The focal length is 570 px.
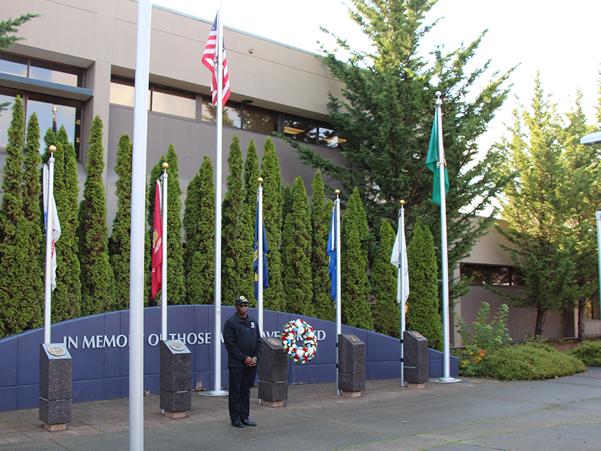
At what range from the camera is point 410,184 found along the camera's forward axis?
59.2ft

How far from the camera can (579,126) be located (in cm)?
2515

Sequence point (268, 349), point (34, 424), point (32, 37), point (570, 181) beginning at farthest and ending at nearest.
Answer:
point (570, 181)
point (32, 37)
point (268, 349)
point (34, 424)

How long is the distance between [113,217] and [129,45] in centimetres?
460

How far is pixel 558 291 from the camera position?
23.0 m

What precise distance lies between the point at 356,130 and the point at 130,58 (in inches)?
286

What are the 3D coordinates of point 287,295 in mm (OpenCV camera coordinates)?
(-342, 1801, 14672)

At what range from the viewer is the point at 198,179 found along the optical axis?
13.3 meters

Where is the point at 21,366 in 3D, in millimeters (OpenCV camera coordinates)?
(-4862, 2455, 9794)

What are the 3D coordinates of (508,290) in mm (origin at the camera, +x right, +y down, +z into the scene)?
(9056, 2850, 25289)

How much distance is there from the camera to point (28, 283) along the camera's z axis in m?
10.6

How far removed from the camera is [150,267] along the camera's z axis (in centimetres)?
1230

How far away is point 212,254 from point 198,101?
5.68 m

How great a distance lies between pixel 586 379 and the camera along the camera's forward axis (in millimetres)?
14976

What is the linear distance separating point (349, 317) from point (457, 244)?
4871 mm

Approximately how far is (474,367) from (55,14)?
13993mm

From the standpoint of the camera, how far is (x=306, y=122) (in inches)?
751

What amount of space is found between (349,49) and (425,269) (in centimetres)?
777

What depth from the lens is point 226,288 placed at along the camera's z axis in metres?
13.3

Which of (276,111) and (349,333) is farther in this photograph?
(276,111)

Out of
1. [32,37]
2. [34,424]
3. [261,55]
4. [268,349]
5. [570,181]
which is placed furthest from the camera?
[570,181]

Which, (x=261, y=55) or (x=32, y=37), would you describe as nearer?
(x=32, y=37)

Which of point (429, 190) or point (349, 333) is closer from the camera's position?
point (349, 333)
